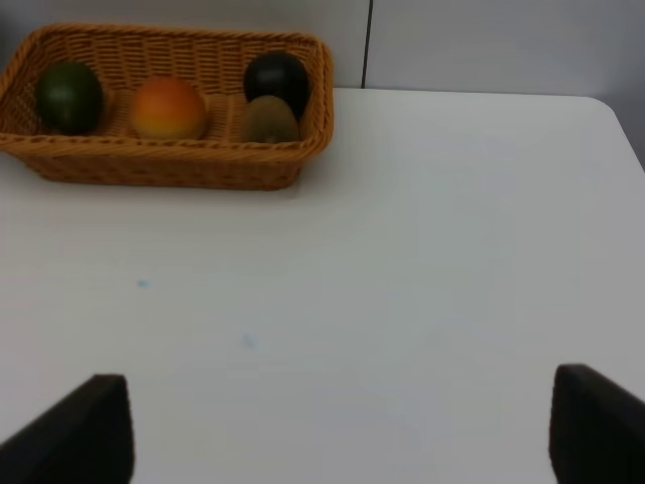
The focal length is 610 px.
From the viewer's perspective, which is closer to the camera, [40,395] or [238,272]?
[40,395]

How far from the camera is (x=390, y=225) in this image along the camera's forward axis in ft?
1.60

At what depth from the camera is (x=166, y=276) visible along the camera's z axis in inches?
17.56

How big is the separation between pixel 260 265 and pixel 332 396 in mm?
120

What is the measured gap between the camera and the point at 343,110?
23.31 inches

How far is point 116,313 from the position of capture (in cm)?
42.3

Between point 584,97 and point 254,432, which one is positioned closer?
point 254,432

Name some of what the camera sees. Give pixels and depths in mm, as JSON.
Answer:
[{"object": "light basket", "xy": [171, 166], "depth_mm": 472}]

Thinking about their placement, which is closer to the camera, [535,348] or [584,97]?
[535,348]

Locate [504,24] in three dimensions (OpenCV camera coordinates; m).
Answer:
(0.167, -0.201, 0.557)

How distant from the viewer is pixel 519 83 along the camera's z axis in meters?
0.60

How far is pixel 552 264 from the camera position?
0.46m

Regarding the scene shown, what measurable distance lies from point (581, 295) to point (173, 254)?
0.988 feet

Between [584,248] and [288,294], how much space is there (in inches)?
9.14

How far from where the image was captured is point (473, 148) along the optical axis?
1.823 ft

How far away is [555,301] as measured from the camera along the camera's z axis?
17.25 inches

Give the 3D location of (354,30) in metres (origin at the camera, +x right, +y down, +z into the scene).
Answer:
(0.031, -0.199, 0.565)

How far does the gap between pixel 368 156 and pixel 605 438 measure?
17.84 inches
